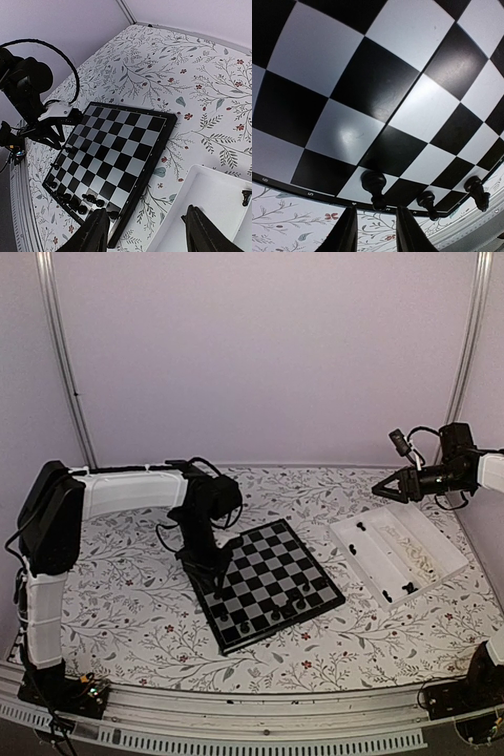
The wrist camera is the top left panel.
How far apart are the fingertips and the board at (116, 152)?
Approximately 28 cm
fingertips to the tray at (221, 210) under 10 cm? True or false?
False
